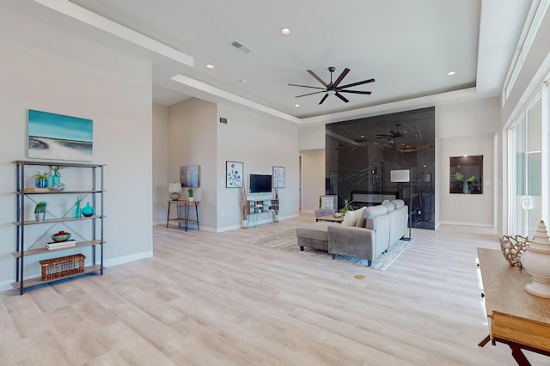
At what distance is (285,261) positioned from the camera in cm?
429

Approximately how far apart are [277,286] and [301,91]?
16.6ft

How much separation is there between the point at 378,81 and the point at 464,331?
5.23 m

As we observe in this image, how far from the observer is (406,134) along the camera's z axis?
24.9 ft

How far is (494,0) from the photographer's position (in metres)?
2.93

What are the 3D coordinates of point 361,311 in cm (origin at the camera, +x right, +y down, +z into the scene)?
(85, 127, 264)

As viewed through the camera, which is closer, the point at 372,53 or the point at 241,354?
the point at 241,354

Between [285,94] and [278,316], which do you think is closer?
[278,316]

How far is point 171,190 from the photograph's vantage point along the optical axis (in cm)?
726

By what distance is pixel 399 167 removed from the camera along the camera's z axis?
773 cm

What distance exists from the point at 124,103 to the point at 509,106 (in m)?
6.39

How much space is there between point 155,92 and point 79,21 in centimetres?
356

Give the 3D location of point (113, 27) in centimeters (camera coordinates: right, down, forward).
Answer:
(-222, -215, 369)

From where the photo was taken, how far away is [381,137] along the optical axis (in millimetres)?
8023

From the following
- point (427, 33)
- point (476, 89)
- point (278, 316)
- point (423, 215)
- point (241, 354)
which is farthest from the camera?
point (423, 215)

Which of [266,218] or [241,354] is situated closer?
[241,354]

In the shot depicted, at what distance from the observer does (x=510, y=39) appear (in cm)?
370

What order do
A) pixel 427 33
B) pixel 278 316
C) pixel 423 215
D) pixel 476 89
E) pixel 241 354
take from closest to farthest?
pixel 241 354 → pixel 278 316 → pixel 427 33 → pixel 476 89 → pixel 423 215

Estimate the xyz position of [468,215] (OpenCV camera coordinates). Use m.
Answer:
(5.74, 0.95, 7.93)

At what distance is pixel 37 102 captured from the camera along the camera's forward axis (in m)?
3.36

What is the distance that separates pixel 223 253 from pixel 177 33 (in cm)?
366

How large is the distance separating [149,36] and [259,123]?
431cm

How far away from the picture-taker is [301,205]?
11.8 m
